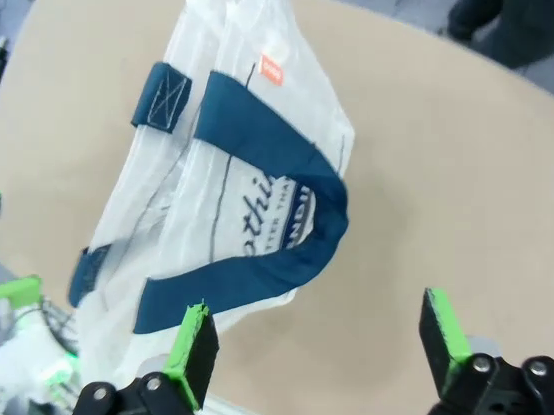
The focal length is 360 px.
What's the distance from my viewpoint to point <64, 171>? About 20.5 in
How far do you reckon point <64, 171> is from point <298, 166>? About 17.0 in
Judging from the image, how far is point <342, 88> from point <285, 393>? About 17.0 in
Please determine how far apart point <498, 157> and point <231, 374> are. About 19.2 in
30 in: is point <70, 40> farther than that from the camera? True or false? False
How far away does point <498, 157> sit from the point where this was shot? About 16.8 in
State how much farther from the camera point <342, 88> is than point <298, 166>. About 6.6 in
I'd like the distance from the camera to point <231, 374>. About 19.3 in
